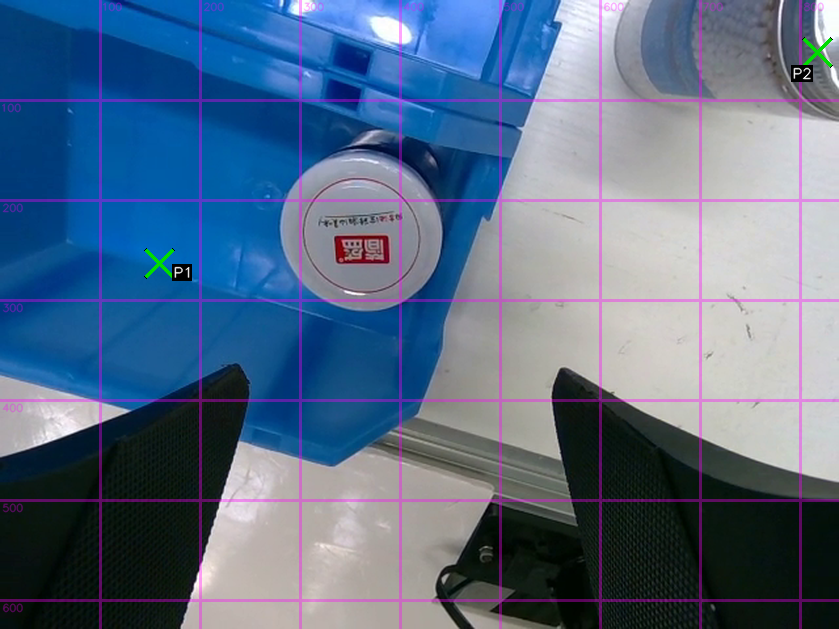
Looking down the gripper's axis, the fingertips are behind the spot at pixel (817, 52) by 4.3 cm.
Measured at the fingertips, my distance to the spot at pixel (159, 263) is 21.9 cm.
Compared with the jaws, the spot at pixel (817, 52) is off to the right.
